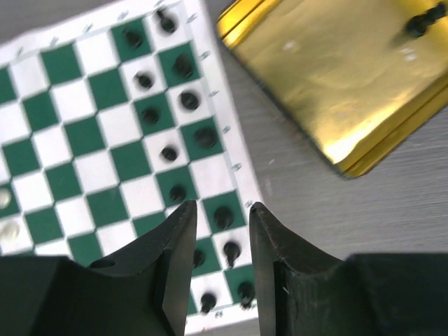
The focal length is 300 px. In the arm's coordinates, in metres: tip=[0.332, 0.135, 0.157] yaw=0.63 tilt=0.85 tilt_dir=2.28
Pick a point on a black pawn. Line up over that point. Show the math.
Black pawn: at (232, 250)
Where the gripper would land: (236, 186)
Gap right in the picture ≈ -0.005 m
Gap up in the picture ≈ -0.062 m
Picture right, in the arm's axes = (cos(yaw), sin(yaw)) = (cos(0.63), sin(0.63)) = (0.808, 0.589)
Picture up, in the arm's axes = (-sin(yaw), cos(yaw)) = (-0.589, 0.808)
Move = gap right × picture right + gap up × picture up = -0.005 × (0.808, 0.589) + (-0.062) × (-0.589, 0.808) = (0.032, -0.053) m
Target = tip + move = (0.332, 0.135) + (0.032, -0.053) = (0.364, 0.082) m
Length of the move = √(0.032² + (-0.053)²) = 0.062 m
Lined up before the move (within 0.02 m)? 0.062 ≥ 0.02, so no
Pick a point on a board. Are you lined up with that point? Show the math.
Board: at (61, 180)
Where the gripper would land: (236, 186)
Gap right in the picture ≈ -0.178 m
Gap up in the picture ≈ 0.006 m
Picture right, in the arm's axes = (cos(yaw), sin(yaw)) = (cos(0.63), sin(0.63)) = (0.808, 0.589)
Picture up, in the arm's axes = (-sin(yaw), cos(yaw)) = (-0.589, 0.808)
Move = gap right × picture right + gap up × picture up = -0.178 × (0.808, 0.589) + 0.006 × (-0.589, 0.808) = (-0.147, -0.100) m
Target = tip + move = (0.332, 0.135) + (-0.147, -0.100) = (0.185, 0.035) m
Length of the move = √((-0.147)² + (-0.100)²) = 0.178 m
Lined up (within 0.02 m)? 0.178 ≥ 0.02, so no
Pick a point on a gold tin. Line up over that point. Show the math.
Gold tin: at (360, 80)
Where the gripper would land: (236, 186)
Gap right in the picture ≈ 0.114 m
Gap up in the picture ≈ 0.099 m
Picture right, in the arm's axes = (cos(yaw), sin(yaw)) = (cos(0.63), sin(0.63)) = (0.808, 0.589)
Picture up, in the arm's axes = (-sin(yaw), cos(yaw)) = (-0.589, 0.808)
Move = gap right × picture right + gap up × picture up = 0.114 × (0.808, 0.589) + 0.099 × (-0.589, 0.808) = (0.034, 0.147) m
Target = tip + move = (0.332, 0.135) + (0.034, 0.147) = (0.366, 0.282) m
Length of the move = √(0.034² + 0.147²) = 0.151 m
Lined up before the move (within 0.02 m)? 0.151 ≥ 0.02, so no
